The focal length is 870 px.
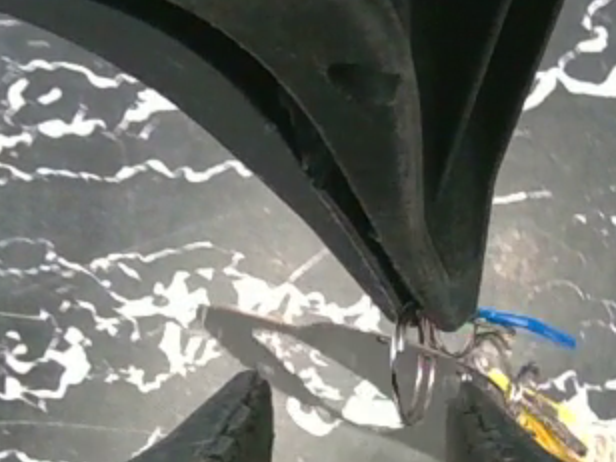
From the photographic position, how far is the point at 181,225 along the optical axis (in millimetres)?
378

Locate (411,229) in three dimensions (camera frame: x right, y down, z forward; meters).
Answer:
(0.016, 0.000, 0.129)

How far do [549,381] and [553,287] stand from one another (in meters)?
0.035

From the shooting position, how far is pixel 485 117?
150mm

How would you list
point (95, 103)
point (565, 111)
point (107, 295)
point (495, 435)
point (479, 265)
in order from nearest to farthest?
point (495, 435) → point (479, 265) → point (565, 111) → point (107, 295) → point (95, 103)

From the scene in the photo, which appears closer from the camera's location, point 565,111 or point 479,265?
point 479,265

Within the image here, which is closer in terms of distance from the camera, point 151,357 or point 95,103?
point 151,357

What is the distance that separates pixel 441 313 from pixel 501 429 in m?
0.045

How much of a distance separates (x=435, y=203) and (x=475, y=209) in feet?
0.058

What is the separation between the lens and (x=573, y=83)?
345mm

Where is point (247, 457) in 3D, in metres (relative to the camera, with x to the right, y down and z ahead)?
(-0.008, 0.032, 0.120)

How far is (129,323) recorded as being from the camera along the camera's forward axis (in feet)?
1.202

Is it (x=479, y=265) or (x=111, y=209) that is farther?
(x=111, y=209)

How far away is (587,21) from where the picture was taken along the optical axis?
0.355 m

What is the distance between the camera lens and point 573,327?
30.4 cm

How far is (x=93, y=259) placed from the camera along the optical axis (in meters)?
0.386

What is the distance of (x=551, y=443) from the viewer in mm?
283

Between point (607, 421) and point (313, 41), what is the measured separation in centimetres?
23.4

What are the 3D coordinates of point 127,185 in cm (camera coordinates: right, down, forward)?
(-8.0, -2.0, 39.8)

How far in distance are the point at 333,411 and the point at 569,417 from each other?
8.6 cm

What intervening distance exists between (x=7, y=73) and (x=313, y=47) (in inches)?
15.55

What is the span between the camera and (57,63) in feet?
1.459

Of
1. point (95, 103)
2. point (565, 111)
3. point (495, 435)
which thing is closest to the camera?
point (495, 435)
